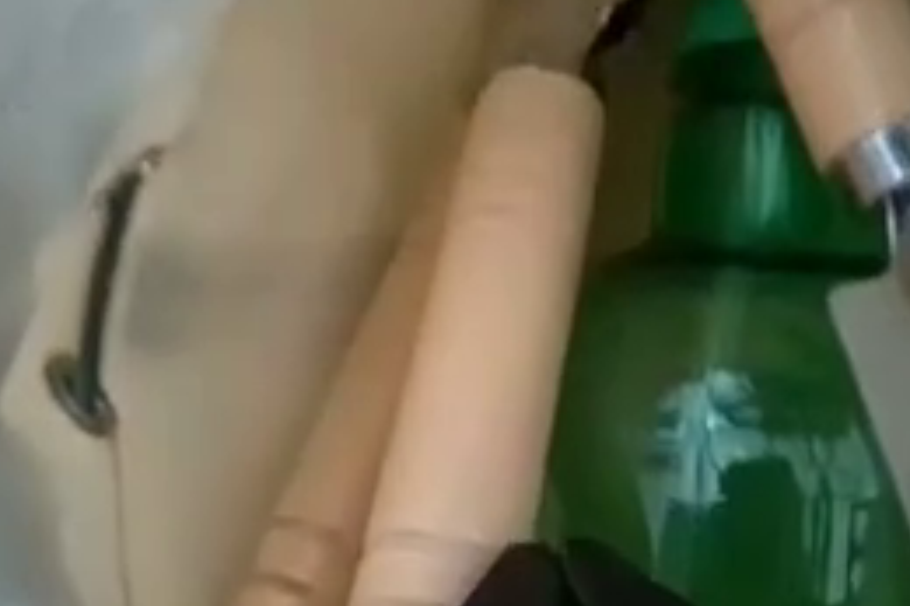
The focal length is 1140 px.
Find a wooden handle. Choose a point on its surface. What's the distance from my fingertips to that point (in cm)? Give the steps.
Where the fingertips would meet: at (542, 580), depth ≈ 11.0 cm
Wooden handle: at (463, 478), depth ≈ 11.0 cm
Forward = object depth - fingertip depth = 11.0 - 11.0 = 0.0 cm
Right of the fingertips ≈ -0.8 cm
Down from the fingertips ≈ -1.0 cm
Straight-line distance = √(forward² + right² + down²) = √(0.0² + (-0.8)² + (-1.0)²) = 1.3 cm
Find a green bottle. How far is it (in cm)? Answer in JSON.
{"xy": [719, 464], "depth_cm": 12.3}
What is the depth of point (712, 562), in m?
0.122
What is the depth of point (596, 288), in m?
0.135
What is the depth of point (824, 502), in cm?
12.2
